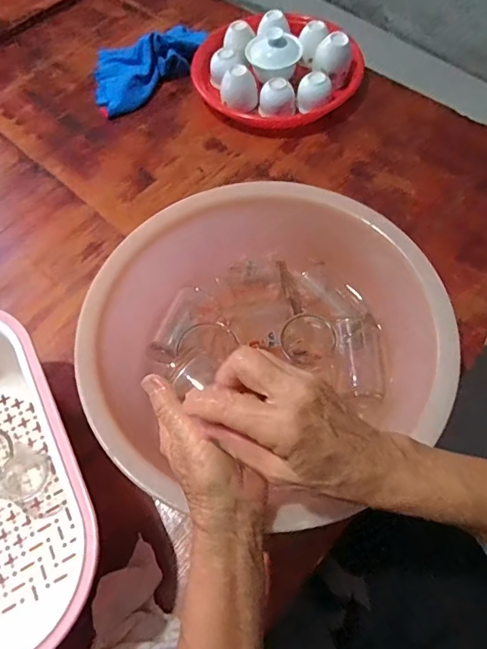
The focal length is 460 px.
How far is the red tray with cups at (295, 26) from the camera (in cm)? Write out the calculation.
Opposite edges: (190, 72), (365, 72)
Actual span: about 25.8 cm
Span in pixels = 365 - 190 = 175 px
Distance = focal length * actual span / span in pixels = 460 * 25.8 / 175 = 67.8 cm
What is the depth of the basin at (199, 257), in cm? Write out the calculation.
Opposite edges: (73, 356), (459, 356)
Actual span: about 38.5 cm
Span in pixels = 459 - 73 = 386 px
Distance = focal length * actual span / span in pixels = 460 * 38.5 / 386 = 45.9 cm
